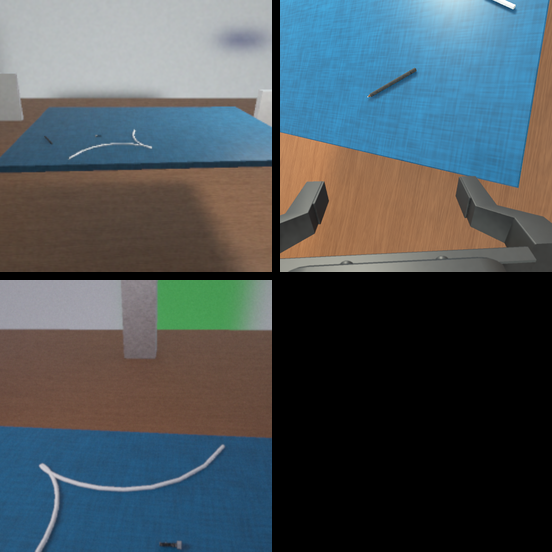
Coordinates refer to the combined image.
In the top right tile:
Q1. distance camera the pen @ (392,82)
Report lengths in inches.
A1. Close to 14.7 in.

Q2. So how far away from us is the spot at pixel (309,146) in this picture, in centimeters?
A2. Its depth is about 152.8 cm.

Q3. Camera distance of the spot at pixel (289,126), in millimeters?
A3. Depth: 484 mm.

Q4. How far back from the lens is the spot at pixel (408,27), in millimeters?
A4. 383 mm from the camera.

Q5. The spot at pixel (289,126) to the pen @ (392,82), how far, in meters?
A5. Roughly 0.318 m in a straight line.

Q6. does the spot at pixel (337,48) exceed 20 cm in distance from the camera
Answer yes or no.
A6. Yes.

